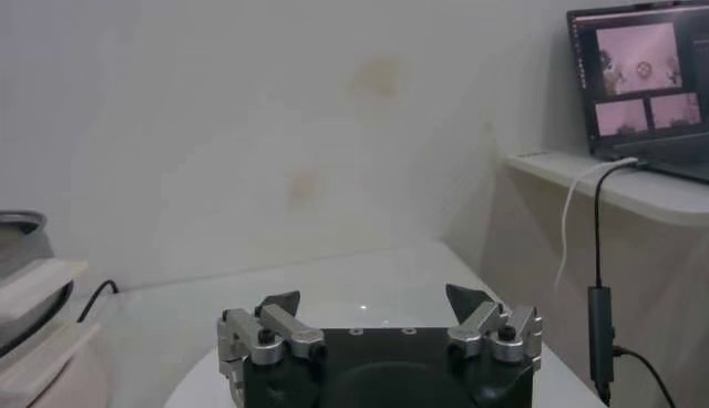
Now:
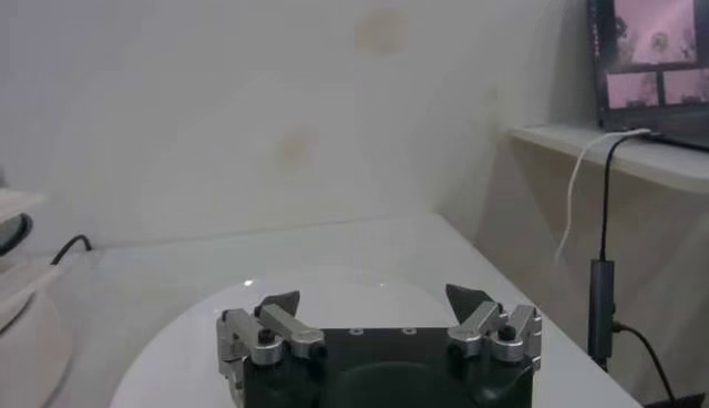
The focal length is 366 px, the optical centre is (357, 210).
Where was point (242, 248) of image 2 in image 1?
[257, 286]
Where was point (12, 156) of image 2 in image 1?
[47, 212]
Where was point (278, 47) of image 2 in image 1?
[283, 98]
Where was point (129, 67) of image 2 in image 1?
[148, 126]
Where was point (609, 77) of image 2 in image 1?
[598, 106]
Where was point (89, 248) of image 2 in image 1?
[115, 291]
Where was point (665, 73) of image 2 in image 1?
[652, 99]
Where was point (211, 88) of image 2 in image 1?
[223, 139]
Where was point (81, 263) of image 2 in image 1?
[109, 306]
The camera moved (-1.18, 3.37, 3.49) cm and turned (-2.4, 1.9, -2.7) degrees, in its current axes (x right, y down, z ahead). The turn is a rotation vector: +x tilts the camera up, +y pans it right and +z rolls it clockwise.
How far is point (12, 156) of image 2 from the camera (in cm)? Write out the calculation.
In image 1: (47, 212)
Lens distortion: small
Without the rotation = (47, 212) rotated by (2.4, -1.9, 2.7) degrees = (26, 181)
Parallax in y = 181 - 156 = 25 px
Pixels from centre = 181 - 210 = -29 px
Depth = (focal length * move down - pixels from centre * move ahead) / parallax = (366 * 3.37 - (-29) * 3.49) / 25 = (1233.42 - (-101.21)) / 25 = 1334.63 / 25 = 53.4 cm
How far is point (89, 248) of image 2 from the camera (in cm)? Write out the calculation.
In image 1: (115, 291)
Lens distortion: small
Without the rotation = (115, 291) rotated by (2.4, -1.9, 2.7) degrees = (96, 265)
Parallax in y = 265 - 248 = 17 px
Pixels from centre = 265 - 210 = 55 px
Depth = (focal length * move down - pixels from centre * move ahead) / parallax = (366 * 3.37 - 55 * 3.49) / 17 = (1233.42 - 191.95) / 17 = 1041.47 / 17 = 61.3 cm
